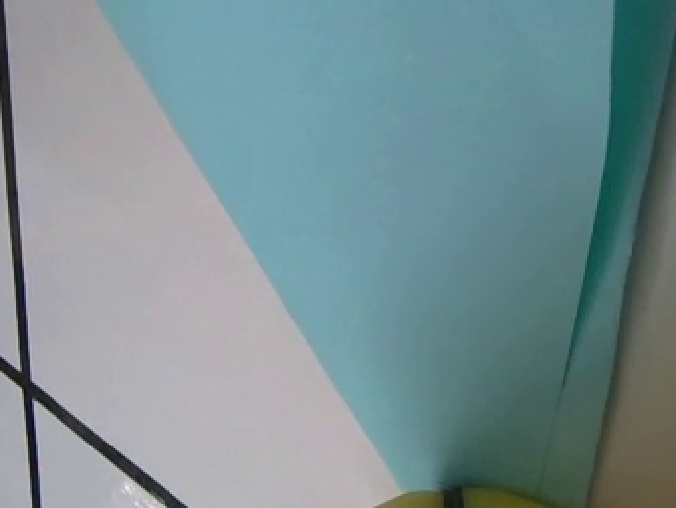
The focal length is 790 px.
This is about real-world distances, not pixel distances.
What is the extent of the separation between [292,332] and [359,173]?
28 mm

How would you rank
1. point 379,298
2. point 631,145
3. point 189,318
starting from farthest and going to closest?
1. point 189,318
2. point 379,298
3. point 631,145

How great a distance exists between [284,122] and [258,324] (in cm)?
3.1

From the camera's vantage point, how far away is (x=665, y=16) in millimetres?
62

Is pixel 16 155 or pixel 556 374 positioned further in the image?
pixel 16 155

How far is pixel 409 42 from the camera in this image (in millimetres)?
79

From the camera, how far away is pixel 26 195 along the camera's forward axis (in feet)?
0.487

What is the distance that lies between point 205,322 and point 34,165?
0.156 feet

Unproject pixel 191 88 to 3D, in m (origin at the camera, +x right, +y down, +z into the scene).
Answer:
(-0.019, -0.022, 0.106)

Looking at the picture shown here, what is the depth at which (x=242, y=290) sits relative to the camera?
0.112 meters

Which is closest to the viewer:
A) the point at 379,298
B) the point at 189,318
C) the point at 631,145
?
the point at 631,145

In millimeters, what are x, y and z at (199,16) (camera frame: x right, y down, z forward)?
(-17, -30, 101)

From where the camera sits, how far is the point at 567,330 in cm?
7.6

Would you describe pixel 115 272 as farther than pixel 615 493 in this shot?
Yes

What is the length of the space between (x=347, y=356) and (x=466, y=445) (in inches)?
0.76

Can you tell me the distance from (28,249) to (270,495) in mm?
68

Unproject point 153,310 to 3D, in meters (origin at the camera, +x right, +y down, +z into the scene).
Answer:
(-0.029, 0.009, 0.129)

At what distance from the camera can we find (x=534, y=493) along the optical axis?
84mm

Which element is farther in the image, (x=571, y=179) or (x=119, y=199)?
(x=119, y=199)

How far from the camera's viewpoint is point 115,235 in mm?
131

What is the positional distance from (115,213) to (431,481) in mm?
67

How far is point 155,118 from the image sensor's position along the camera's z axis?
0.116 meters

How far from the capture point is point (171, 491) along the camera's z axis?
0.140 metres
